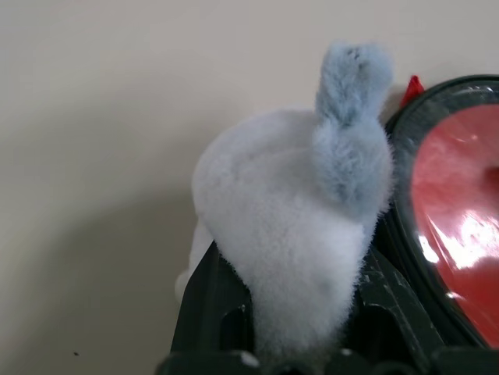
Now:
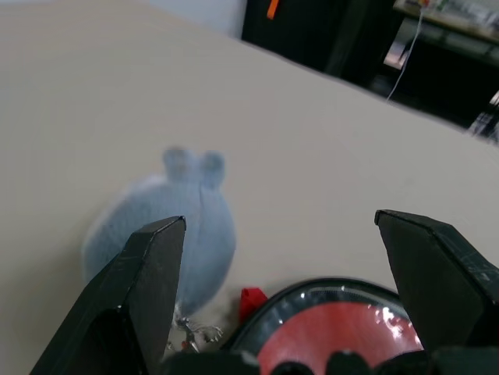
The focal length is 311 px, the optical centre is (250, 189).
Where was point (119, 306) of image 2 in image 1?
on the gripper
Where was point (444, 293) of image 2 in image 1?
on the gripper
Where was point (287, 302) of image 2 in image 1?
[451, 98]
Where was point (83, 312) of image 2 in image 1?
on the gripper
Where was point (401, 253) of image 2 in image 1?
on the gripper
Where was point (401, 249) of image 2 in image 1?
on the gripper
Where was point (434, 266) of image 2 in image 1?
on the gripper
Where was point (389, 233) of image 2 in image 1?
on the gripper
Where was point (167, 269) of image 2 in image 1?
on the gripper
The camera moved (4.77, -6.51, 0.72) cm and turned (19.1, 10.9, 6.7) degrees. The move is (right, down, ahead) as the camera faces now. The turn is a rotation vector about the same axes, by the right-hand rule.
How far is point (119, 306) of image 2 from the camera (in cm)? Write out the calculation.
In image 1: it moves with the camera, so can't triangulate
Depth ≈ 5.9 cm
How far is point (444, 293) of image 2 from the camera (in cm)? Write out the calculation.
In image 1: it moves with the camera, so can't triangulate
Depth ≈ 7.0 cm
